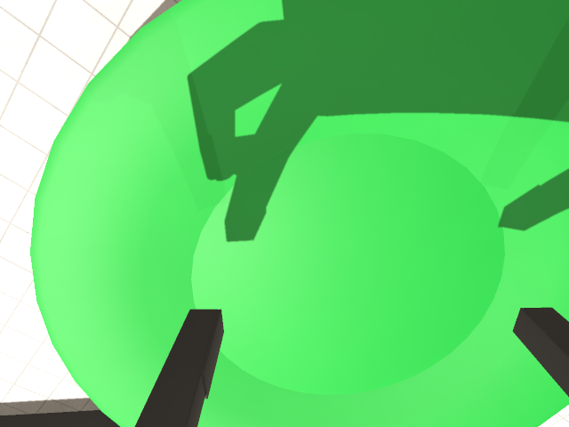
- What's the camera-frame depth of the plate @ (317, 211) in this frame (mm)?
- around 127 millimetres
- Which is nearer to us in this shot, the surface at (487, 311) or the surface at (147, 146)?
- the surface at (147, 146)
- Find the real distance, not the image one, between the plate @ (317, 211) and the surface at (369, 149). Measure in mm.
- around 30 millimetres
